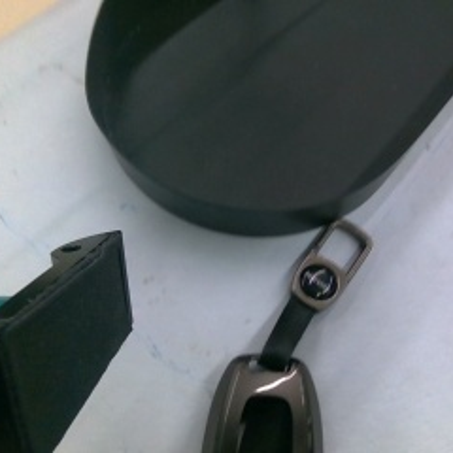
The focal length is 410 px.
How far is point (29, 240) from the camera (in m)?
0.17
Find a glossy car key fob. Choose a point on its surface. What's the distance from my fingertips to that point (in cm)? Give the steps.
Where the fingertips would meet: pixel (318, 253), depth ~ 11.4 cm
Glossy car key fob: pixel (265, 419), depth ~ 13.9 cm
Forward = object depth - fingertip depth = 13.9 - 11.4 = 2.5 cm
Right of the fingertips ~ -1.6 cm
Down from the fingertips ~ 5.8 cm
Straight-line distance = sqrt(forward**2 + right**2 + down**2) = sqrt(2.5**2 + (-1.6)**2 + 5.8**2) = 6.5 cm
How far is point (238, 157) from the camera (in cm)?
19.1
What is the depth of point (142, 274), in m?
0.17
